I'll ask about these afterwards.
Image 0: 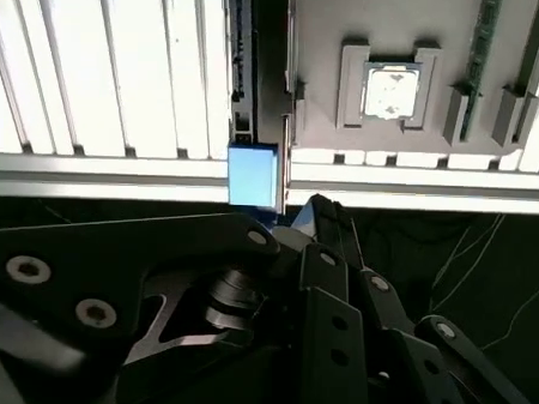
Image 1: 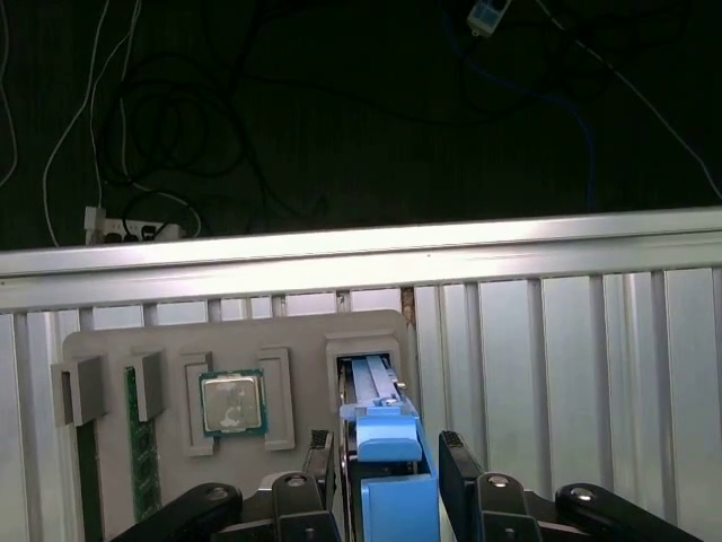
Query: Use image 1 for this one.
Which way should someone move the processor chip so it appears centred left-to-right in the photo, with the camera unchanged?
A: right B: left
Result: A
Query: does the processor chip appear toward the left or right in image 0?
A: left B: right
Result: B
